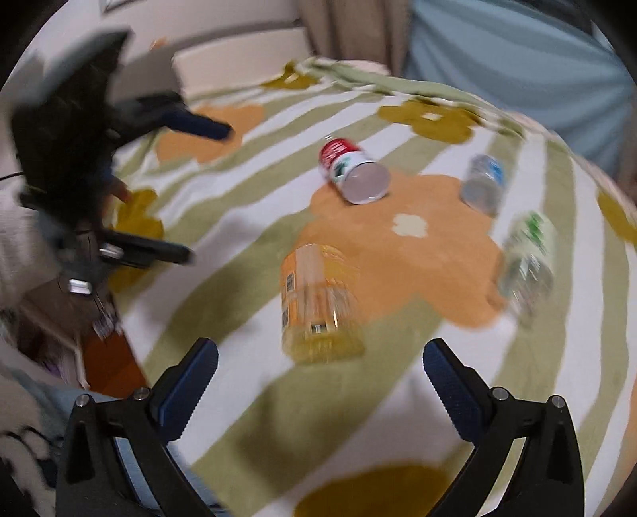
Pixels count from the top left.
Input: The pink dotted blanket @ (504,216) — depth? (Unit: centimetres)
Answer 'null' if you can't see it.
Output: null
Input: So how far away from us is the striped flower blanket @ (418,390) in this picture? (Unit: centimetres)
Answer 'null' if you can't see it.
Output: 15.5
